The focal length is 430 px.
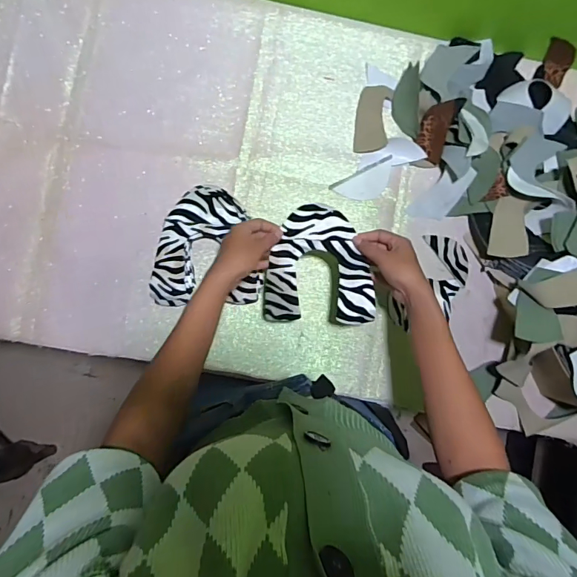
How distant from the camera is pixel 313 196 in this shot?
68.4 centimetres

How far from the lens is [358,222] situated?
0.68 metres

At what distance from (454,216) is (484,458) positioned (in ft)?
1.30

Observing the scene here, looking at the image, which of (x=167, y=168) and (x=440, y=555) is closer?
(x=440, y=555)

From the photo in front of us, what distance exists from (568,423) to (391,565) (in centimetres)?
64.0

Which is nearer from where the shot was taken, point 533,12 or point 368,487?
point 368,487

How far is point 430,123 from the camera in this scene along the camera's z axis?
2.192ft

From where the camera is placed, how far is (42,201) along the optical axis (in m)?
0.67

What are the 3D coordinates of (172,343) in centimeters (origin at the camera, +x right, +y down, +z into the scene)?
(-12.2, 5.7, 45.2)

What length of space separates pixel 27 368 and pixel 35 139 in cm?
113.5

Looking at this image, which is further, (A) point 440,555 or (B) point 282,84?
(B) point 282,84

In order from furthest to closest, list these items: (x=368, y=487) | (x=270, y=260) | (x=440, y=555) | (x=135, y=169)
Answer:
1. (x=135, y=169)
2. (x=270, y=260)
3. (x=368, y=487)
4. (x=440, y=555)

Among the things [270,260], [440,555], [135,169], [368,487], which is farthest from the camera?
[135,169]

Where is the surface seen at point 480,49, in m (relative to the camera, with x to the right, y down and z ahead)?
(0.308, -0.383, 0.687)

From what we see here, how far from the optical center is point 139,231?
0.67 m

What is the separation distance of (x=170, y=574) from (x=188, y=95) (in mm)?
657

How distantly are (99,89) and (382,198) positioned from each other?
1.574ft

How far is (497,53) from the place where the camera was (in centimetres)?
70.2

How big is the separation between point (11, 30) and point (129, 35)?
172 millimetres

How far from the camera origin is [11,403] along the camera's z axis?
1.48 metres

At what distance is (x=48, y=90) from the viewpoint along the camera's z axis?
66.3cm

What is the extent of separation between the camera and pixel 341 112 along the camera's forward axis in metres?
0.70

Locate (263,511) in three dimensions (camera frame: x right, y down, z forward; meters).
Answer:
(-0.015, 0.134, 0.258)
